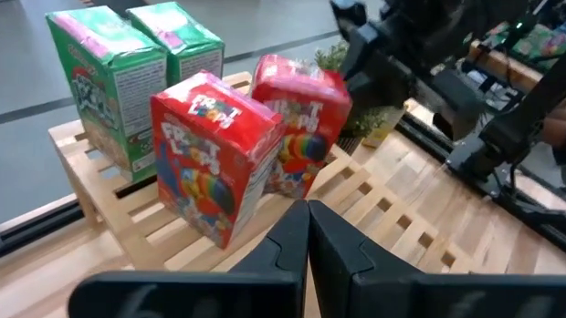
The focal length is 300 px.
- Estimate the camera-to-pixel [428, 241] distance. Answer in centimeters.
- 31.2cm.
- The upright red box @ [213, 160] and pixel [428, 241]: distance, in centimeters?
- 25.5cm.
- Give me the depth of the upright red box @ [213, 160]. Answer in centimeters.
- 17.4cm.
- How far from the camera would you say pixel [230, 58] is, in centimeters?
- 237.1cm.
